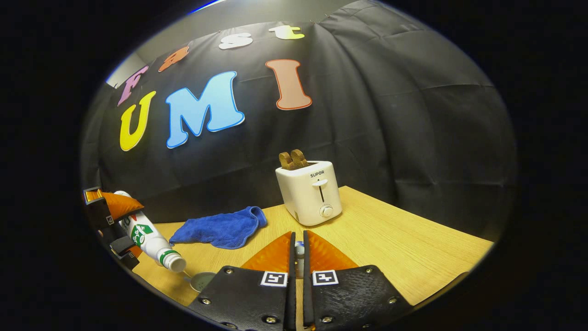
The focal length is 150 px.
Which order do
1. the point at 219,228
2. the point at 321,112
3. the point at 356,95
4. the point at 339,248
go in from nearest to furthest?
the point at 339,248
the point at 219,228
the point at 356,95
the point at 321,112

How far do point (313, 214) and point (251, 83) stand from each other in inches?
23.42

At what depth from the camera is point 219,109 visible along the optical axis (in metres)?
0.474

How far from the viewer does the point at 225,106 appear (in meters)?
0.479

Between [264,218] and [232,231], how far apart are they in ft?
0.353

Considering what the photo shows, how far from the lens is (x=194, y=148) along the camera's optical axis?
461mm

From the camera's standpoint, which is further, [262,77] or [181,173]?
[262,77]

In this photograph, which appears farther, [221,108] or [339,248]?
[221,108]

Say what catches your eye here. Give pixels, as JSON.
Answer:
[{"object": "teapot lid", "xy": [299, 250]}]

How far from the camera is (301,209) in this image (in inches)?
13.04

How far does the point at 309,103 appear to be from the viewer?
1.912 feet

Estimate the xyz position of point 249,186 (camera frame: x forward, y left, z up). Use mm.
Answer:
(537, 166, -73)

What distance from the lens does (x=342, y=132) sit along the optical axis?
595mm

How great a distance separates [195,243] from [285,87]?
0.738 meters

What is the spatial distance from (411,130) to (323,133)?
36.4 cm

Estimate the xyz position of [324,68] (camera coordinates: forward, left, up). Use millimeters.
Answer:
(569, -159, 576)

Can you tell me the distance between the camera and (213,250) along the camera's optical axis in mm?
281

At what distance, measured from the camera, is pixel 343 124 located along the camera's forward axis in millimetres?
587
